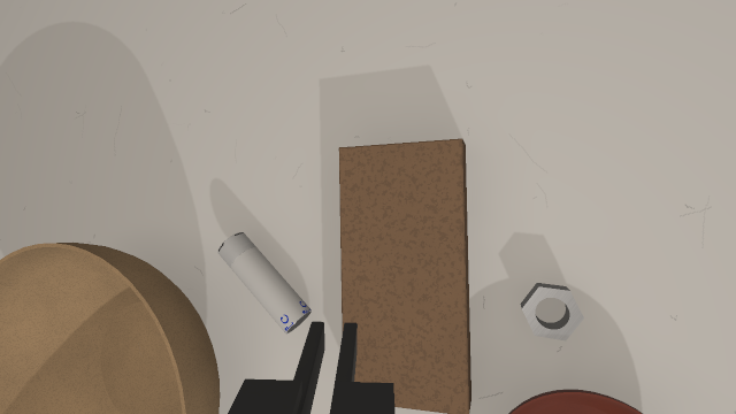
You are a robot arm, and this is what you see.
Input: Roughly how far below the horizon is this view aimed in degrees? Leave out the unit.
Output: 72
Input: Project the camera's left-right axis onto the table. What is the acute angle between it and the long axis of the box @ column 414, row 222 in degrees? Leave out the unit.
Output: 89
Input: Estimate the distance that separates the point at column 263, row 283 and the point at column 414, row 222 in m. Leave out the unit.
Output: 0.103
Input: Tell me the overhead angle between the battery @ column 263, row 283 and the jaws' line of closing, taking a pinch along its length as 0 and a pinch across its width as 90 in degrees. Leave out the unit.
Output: 43
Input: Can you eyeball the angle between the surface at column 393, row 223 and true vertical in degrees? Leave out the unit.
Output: 90
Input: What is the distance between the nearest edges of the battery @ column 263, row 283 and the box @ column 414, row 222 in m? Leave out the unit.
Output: 0.026
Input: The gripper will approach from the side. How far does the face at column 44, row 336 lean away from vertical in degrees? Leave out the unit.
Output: 40
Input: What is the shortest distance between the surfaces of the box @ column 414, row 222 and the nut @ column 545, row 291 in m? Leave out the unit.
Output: 0.028
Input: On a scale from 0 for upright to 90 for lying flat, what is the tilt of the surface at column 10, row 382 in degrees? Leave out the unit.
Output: 29
